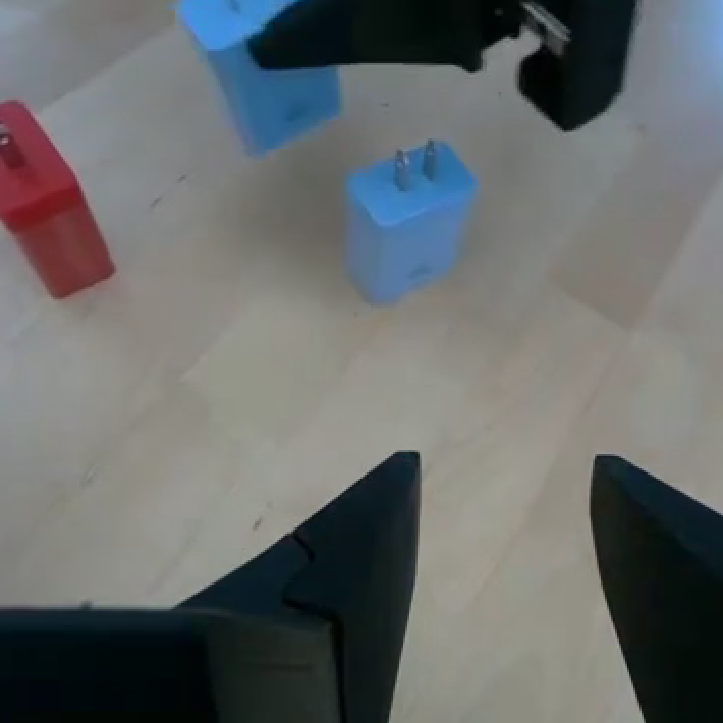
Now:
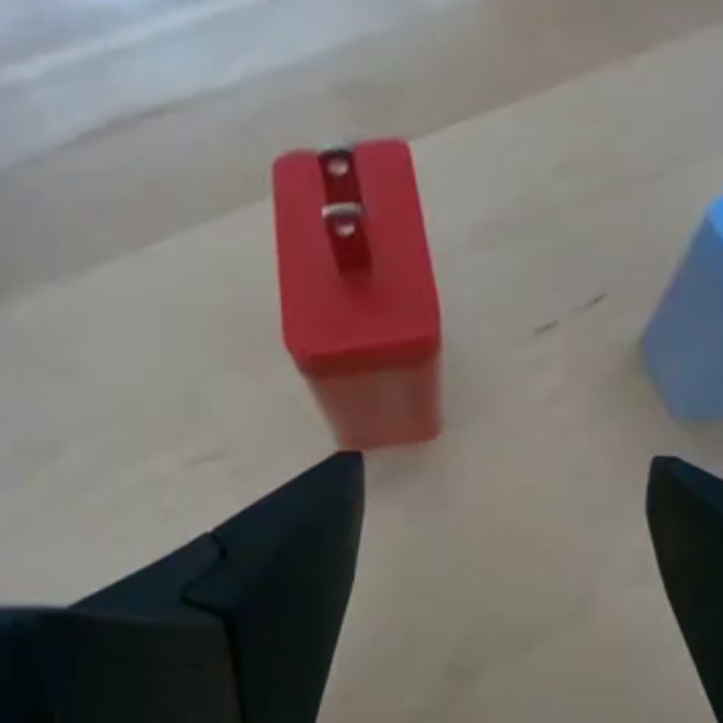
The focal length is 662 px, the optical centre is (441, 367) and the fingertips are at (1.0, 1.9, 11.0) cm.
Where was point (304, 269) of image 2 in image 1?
out of view
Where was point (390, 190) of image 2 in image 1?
[23, 126]
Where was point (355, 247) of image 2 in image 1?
[13, 152]
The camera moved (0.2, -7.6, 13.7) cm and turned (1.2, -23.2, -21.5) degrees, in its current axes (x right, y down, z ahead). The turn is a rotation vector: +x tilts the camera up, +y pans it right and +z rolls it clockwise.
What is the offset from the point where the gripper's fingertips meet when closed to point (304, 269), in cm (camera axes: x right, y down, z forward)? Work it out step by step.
Same point in image 1: out of view, so can't triangulate
Estimated depth ≈ 11.9 cm
Right of the camera = (x − centre x) × depth ÷ focal length = (304 − 441) × 11.9 ÷ 662 = -2.5 cm
Down from the camera = (y − centre y) × depth ÷ focal length = (269 − 367) × 11.9 ÷ 662 = -1.8 cm
From the fingertips = (right, down, depth) − fingertips = (-2.5, -1.8, 11.9) − (1.0, 1.9, 11.0) = (-3.5, -3.7, 0.9) cm
Would closing now pinch that exact spot? no
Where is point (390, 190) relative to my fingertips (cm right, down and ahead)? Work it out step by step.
Same point in image 1: (23, 126)
Lens distortion: too large to triangulate
Estimated depth ≈ 12.7 cm
Right of the camera = (x − centre x) × depth ÷ focal length = (390 − 441) × 12.7 ÷ 662 = -1.0 cm
Down from the camera = (y − centre y) × depth ÷ focal length = (190 − 367) × 12.7 ÷ 662 = -3.4 cm
From the fingertips = (right, down, depth) − fingertips = (-1.0, -3.4, 12.7) − (1.0, 1.9, 11.0) = (-2.0, -5.3, 1.7) cm
Would closing now pinch that exact spot? no
